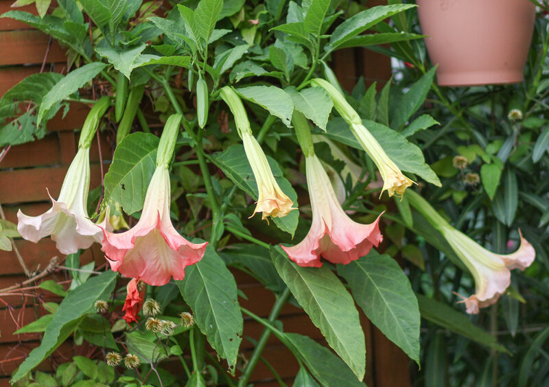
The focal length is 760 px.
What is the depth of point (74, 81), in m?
1.18
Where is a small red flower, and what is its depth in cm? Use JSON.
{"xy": [134, 300], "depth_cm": 117.7}
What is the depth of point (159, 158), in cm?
114.7
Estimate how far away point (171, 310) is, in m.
1.35
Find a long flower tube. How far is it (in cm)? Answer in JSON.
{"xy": [154, 228], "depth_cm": 107.7}
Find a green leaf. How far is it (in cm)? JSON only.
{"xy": [326, 308], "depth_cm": 118.6}
